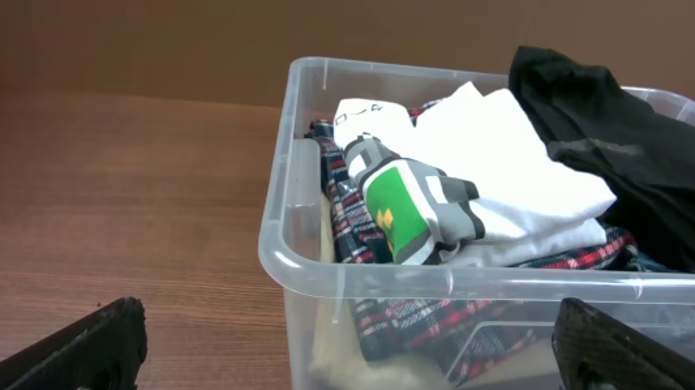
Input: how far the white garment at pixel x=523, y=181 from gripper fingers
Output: 18.1 cm
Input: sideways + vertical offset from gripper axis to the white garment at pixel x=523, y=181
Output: right by 9.9 cm; down by 4.2 cm
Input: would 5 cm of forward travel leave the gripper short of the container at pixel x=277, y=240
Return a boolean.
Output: true
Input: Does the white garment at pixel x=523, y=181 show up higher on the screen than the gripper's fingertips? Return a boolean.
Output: true
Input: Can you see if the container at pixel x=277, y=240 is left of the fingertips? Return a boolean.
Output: true
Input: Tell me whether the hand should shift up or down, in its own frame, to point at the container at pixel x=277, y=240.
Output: down
